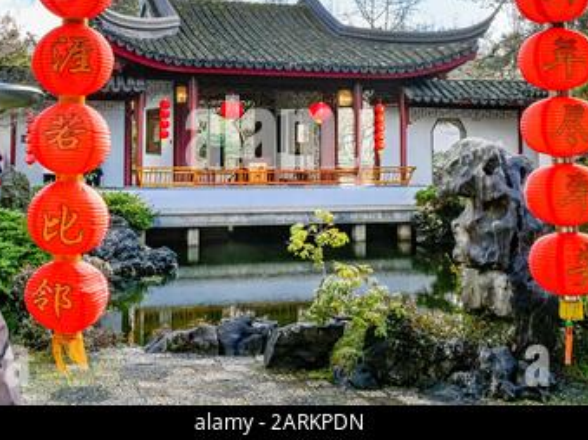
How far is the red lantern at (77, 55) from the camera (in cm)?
271.9
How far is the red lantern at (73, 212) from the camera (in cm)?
266.8
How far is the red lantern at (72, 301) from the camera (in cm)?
262.9
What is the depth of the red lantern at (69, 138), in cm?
270.3
